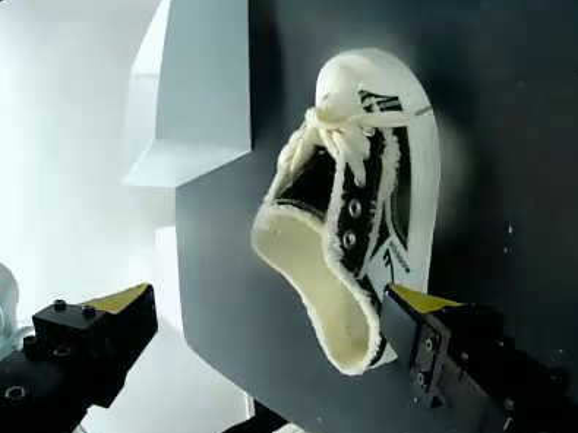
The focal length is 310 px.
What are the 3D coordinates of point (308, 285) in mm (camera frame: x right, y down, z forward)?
(15, 55, 238)

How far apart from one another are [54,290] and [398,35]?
1.619m

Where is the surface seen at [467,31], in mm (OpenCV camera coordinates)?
(140, -135, 176)

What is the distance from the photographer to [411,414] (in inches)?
8.59

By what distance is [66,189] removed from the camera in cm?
122.0

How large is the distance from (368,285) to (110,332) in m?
0.147

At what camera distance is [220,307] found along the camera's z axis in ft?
1.723

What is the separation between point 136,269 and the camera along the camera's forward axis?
4.668 feet

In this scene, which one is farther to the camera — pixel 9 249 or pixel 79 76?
pixel 79 76

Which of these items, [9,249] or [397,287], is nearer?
[397,287]

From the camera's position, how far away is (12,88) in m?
1.002

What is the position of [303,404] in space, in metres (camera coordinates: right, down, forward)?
(0.021, 0.238, 0.338)

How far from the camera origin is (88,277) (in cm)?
126.6

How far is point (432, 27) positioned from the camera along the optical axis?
7.86 inches

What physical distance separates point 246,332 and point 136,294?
0.385 m

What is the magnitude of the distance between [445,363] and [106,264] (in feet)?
5.191

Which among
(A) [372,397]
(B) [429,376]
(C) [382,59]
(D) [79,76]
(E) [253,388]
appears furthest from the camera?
(D) [79,76]

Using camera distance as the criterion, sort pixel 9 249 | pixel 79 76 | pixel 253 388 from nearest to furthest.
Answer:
1. pixel 253 388
2. pixel 9 249
3. pixel 79 76

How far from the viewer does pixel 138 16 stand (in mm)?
1412

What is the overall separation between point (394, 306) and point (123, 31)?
194.0 cm

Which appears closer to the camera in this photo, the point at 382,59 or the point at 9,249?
the point at 382,59

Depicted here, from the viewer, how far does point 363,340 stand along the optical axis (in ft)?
0.759

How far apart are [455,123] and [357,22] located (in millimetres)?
154
